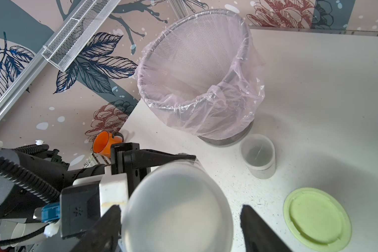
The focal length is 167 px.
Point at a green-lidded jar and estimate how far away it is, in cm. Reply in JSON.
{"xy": [317, 219], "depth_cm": 24.8}
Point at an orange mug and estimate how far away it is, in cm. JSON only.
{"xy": [103, 146], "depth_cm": 66.5}
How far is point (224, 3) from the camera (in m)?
0.677
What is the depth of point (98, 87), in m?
0.710
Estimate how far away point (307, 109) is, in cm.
43.6
